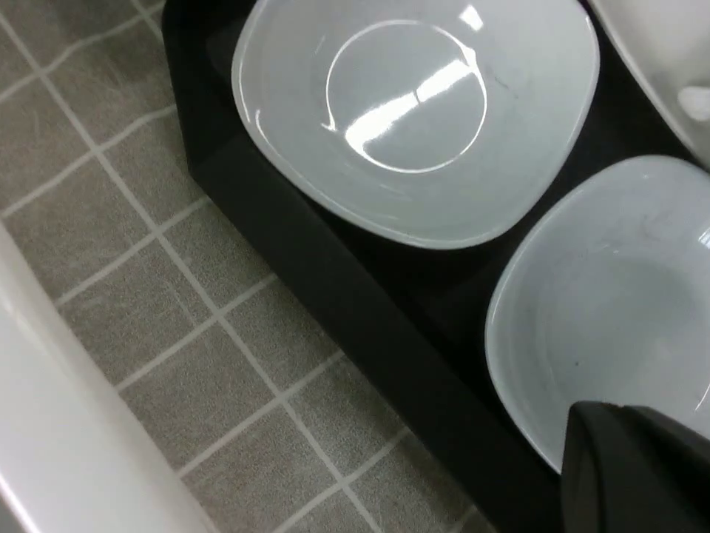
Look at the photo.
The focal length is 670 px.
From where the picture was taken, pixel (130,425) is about 11.7 centimetres away.
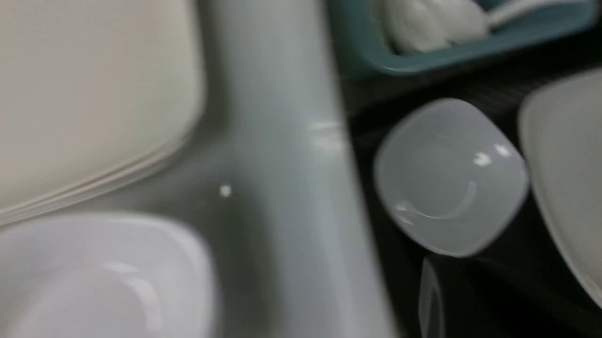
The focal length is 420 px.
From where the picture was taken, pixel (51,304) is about 21.5 centimetres away.
